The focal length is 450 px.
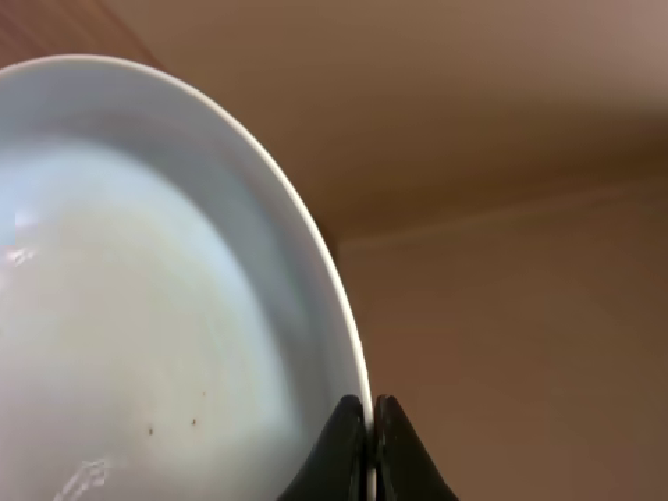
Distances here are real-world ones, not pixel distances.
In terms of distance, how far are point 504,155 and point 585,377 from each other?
0.358 meters

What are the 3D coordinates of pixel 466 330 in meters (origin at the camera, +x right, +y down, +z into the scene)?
(0.222, 0.133, 0.739)

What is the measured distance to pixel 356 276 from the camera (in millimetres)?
851

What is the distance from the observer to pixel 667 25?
465mm

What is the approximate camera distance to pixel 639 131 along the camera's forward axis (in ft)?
2.054

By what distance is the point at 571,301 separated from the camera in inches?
27.24

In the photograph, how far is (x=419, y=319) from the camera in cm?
77.6

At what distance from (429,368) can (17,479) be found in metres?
0.673

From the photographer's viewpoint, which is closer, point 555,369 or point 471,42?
point 471,42

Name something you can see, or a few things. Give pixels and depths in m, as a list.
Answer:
- plate [107,306]: 0.118 m

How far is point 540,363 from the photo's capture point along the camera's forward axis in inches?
26.78

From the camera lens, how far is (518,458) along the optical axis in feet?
2.133

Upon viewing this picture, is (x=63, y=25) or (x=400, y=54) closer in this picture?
(x=63, y=25)

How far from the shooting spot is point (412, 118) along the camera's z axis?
0.591 m

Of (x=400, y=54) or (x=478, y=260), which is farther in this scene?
(x=478, y=260)

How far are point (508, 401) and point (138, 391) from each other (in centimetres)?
67.8

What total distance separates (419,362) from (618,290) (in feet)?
1.099

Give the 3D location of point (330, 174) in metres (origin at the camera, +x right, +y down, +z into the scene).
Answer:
(-0.004, -0.117, 0.701)
